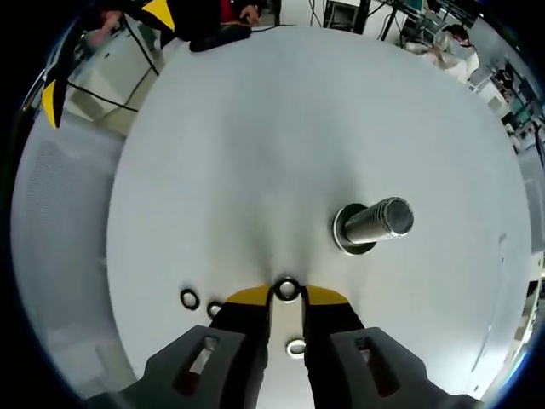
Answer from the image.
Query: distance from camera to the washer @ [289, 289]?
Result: 12.2 centimetres.
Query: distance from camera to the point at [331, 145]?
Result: 14.8 centimetres.
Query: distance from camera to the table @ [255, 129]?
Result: 15.2 centimetres.
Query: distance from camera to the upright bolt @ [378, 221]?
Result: 7.3 centimetres.
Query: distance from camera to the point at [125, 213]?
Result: 13.8 centimetres.
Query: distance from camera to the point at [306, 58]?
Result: 18.1 centimetres.
